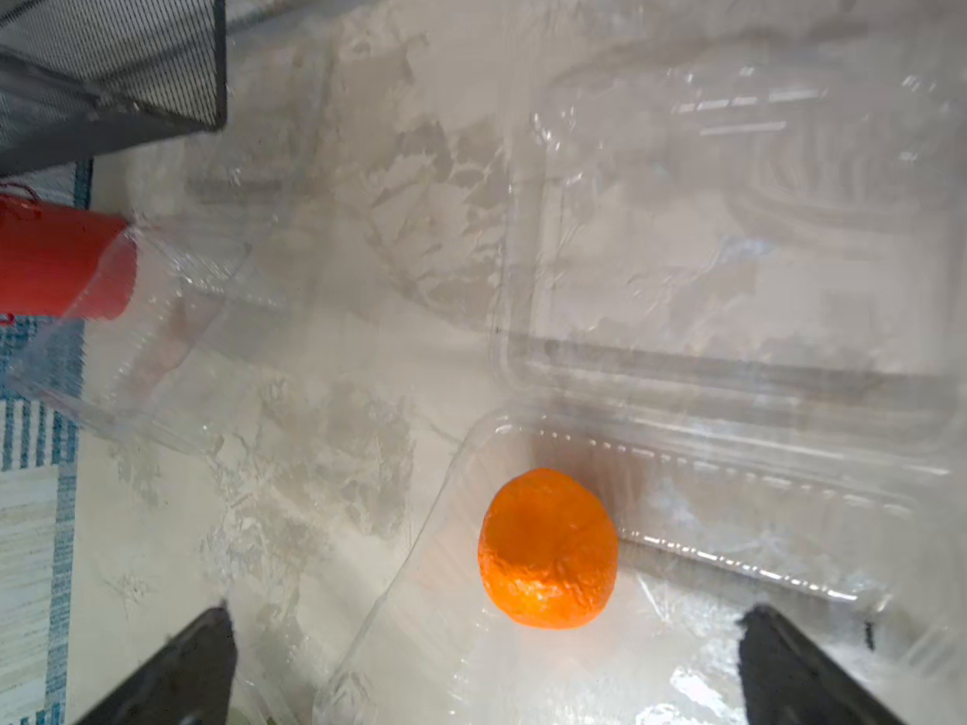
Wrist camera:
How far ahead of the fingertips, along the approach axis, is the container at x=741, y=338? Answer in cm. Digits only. 12.7
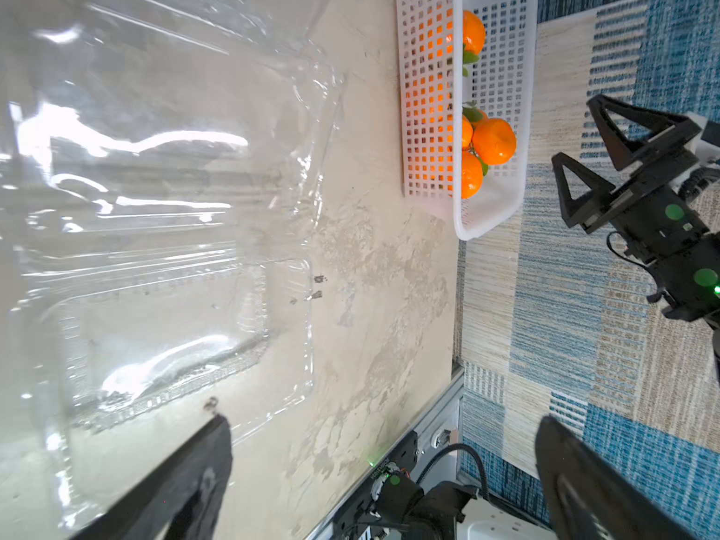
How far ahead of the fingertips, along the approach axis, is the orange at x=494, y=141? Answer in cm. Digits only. 40.2
